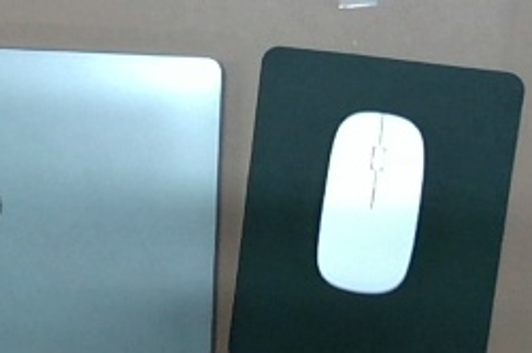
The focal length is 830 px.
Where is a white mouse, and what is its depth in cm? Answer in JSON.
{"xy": [371, 207], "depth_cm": 52.1}
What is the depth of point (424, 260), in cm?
52.1
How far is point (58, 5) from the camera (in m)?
0.529
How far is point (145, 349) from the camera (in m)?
0.531
